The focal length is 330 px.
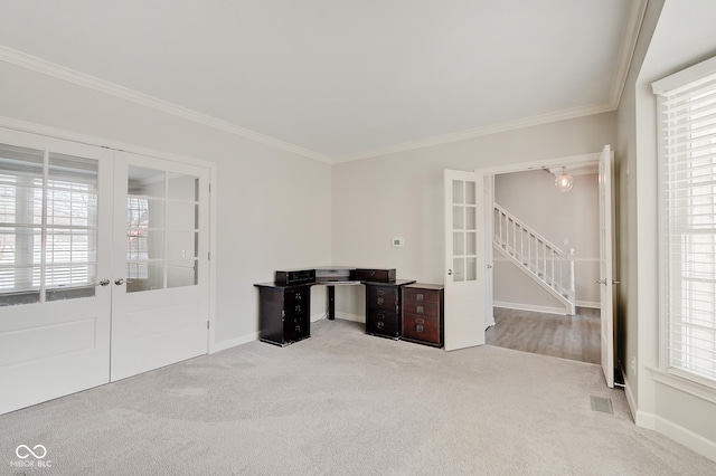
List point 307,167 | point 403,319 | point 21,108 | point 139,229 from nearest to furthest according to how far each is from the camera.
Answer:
point 21,108
point 139,229
point 403,319
point 307,167

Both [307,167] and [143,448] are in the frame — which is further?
[307,167]

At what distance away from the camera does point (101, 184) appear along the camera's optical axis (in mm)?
2908

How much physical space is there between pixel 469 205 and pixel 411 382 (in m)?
2.23

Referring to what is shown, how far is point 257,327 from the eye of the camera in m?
4.24

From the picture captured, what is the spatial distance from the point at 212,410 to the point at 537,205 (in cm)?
669

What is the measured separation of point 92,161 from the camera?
113 inches

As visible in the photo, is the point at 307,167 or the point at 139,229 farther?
the point at 307,167

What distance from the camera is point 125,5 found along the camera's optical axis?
1948 mm

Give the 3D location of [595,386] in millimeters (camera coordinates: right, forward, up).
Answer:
(2081, 2857, -1297)

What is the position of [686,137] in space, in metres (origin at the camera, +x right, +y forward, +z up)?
(2.10, 2.09, 0.64)

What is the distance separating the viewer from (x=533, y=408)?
2477 mm

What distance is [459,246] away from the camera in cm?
415

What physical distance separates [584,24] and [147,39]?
9.65 feet

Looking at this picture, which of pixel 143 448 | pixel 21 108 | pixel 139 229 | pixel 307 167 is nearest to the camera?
pixel 143 448

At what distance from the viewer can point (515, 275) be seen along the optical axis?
20.7 feet

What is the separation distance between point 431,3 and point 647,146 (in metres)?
1.71

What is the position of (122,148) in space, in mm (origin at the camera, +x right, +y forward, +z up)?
(-2191, 3037, 838)

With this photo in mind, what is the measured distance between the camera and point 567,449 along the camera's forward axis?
1974 mm

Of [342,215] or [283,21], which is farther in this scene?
[342,215]

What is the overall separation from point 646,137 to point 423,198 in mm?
2595

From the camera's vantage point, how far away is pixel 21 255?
2.53m

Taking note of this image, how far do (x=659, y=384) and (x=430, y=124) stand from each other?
10.3ft
